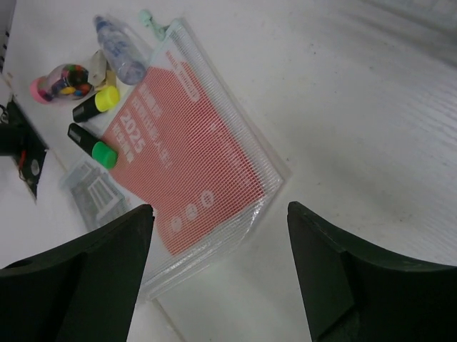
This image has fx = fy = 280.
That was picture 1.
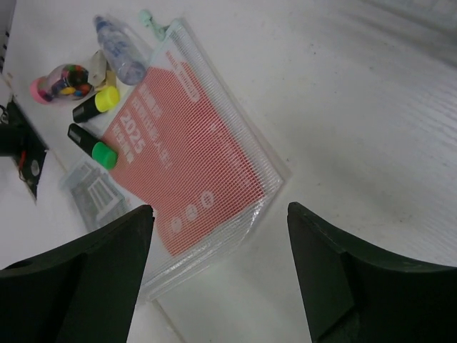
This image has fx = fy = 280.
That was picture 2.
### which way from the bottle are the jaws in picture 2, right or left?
right

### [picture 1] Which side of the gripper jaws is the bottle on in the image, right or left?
left

